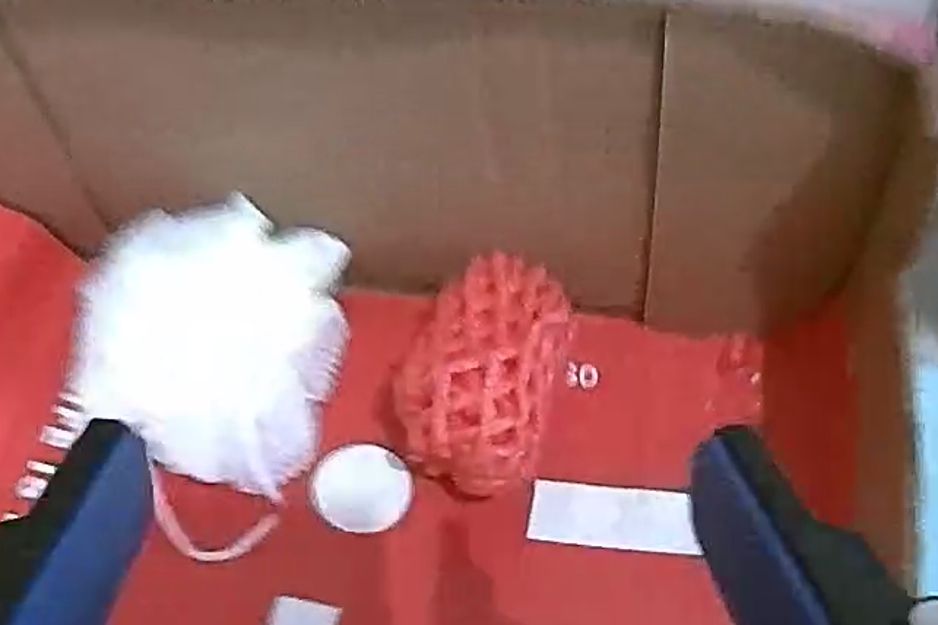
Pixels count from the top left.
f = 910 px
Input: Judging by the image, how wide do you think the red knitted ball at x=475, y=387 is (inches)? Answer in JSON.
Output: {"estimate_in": 1.7}
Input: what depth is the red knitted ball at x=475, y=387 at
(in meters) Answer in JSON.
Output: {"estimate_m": 0.246}
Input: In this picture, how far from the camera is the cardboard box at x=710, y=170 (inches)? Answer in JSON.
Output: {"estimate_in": 9.7}
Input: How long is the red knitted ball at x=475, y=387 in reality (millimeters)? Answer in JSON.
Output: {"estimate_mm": 72}
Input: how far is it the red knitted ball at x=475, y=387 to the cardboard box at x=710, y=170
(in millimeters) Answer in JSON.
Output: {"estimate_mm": 90}
